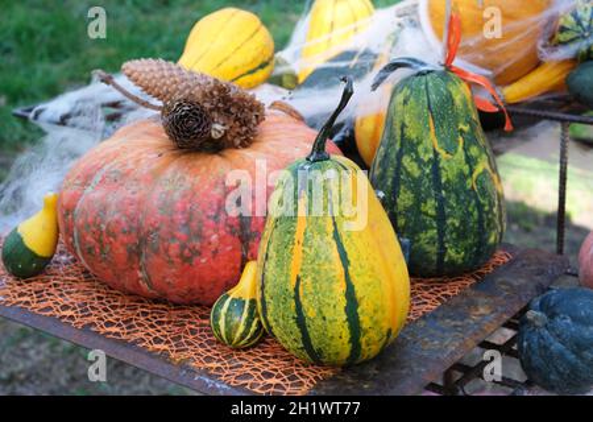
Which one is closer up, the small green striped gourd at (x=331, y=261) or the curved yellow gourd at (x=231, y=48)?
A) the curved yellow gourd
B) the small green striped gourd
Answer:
B
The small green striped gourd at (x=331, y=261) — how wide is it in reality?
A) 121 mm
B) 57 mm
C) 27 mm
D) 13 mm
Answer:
A
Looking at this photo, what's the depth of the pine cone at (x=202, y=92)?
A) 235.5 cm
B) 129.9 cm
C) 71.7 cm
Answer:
B
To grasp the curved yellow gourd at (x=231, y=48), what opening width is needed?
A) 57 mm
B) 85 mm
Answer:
B
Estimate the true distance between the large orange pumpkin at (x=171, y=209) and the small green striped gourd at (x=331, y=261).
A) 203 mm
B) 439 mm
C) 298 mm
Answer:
A
